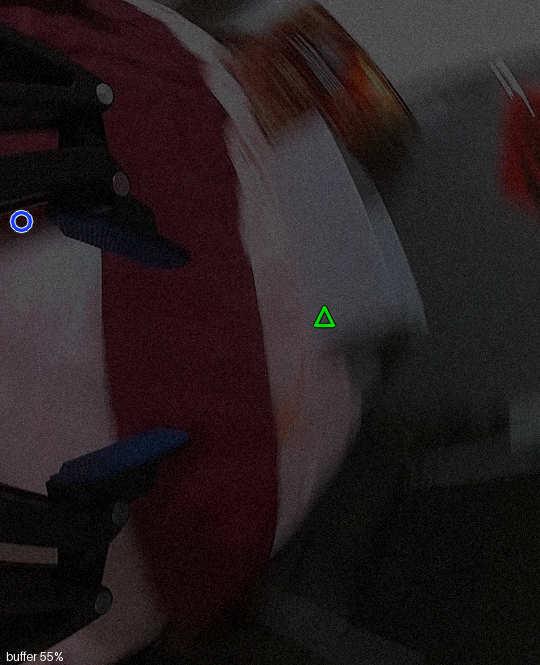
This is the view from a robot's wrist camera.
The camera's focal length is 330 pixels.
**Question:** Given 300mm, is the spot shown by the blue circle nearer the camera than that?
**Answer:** Yes

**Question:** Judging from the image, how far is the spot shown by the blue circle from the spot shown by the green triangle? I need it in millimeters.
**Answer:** 399

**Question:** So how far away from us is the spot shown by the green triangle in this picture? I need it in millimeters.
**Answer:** 472

